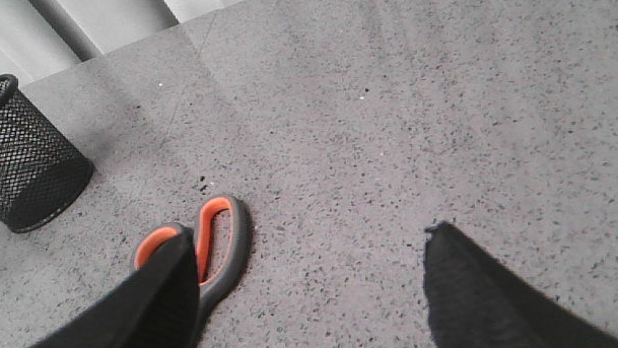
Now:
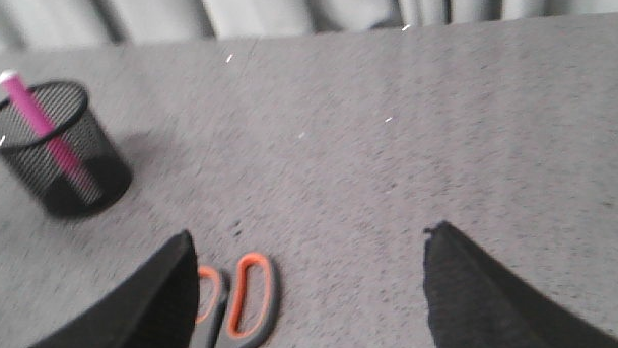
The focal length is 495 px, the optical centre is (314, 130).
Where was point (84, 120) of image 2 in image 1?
[16, 108]
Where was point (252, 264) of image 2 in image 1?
[218, 210]
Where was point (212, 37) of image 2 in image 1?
[174, 25]
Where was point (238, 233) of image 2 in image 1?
[204, 187]
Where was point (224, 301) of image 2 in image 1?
hidden
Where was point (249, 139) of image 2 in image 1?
[212, 99]
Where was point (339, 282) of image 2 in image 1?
[317, 202]
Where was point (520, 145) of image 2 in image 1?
[506, 8]
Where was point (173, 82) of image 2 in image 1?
[135, 75]
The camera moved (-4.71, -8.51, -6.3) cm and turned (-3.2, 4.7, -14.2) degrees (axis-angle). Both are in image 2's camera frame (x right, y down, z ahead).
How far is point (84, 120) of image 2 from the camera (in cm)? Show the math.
Match in image 1: (16, 108)
Lens distortion: small
Corrected for the turn = (16, 108) rotated by (3.2, -4.7, 14.2) degrees = (-26, -4)
Disparity in y = -4 - 120 = -124 px
Pixels from centre = -4 - 130 = -134 px
Depth = (focal length · move down - pixels from centre · move ahead) / disparity = (495 · (-8.51) - (-134) · (-6.3)) / (-124) = (-4212.45 - 844.2) / (-124) = -5056.65 / (-124) = 40.8 cm
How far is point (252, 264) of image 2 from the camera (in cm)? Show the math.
Match in image 1: (218, 210)
Lens distortion: small
Corrected for the turn = (218, 210) rotated by (3.2, -4.7, 14.2) degrees = (163, 152)
Disparity in y = 152 - 264 = -112 px
Pixels from centre = 152 - 130 = 22 px
Depth = (focal length · move down - pixels from centre · move ahead) / disparity = (495 · (-8.51) - 22 · (-6.3)) / (-112) = (-4212.45 - (-138.6)) / (-112) = -4073.85 / (-112) = 36.4 cm
